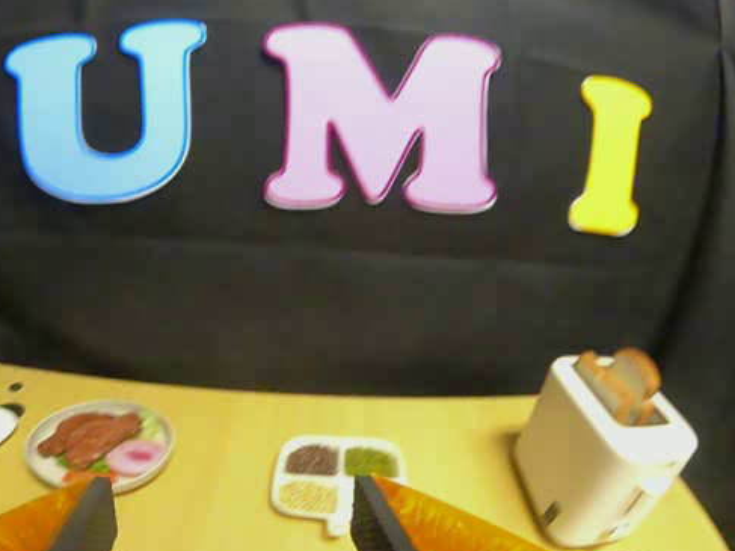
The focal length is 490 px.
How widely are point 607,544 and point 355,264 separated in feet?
1.891

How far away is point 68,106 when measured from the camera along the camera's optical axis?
0.616 metres

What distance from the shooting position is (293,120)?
681mm

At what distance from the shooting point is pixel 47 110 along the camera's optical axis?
2.006 feet

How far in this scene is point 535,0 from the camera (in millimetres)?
672

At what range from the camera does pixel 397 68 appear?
2.227ft

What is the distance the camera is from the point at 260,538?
1.455ft

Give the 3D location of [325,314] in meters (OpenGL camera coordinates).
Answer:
(-0.066, -0.071, -0.781)

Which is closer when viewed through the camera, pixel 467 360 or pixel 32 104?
pixel 32 104

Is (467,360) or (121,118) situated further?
(467,360)

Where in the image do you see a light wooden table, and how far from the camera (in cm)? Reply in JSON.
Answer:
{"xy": [245, 544], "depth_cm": 43.2}

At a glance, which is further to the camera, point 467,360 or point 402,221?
point 467,360

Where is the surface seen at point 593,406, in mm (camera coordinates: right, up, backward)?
(248, -151, -471)

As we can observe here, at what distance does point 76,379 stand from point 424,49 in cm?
85.0

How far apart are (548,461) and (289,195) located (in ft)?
1.774

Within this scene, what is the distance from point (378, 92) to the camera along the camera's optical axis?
68.6 centimetres

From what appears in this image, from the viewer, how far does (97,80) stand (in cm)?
61.3

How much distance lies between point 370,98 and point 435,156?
0.136 m
